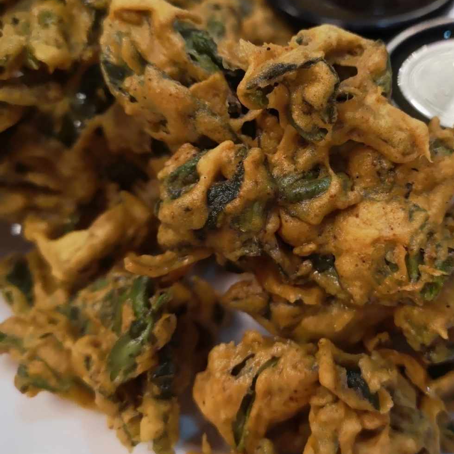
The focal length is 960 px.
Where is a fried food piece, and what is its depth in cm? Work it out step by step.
Pixel: (305, 314)
Opposite edges: (220, 299), (389, 319)
Size in pixels = sqrt((389 - 220)**2 + (319 - 299)**2) = 170 px
Actual size ~ 3.9 cm
Distance = focal length * actual size / size in pixels = 960 * 3.9 / 170 = 22.0 cm
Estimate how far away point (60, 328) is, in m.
0.231
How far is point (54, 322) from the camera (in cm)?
23.4
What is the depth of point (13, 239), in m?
0.262
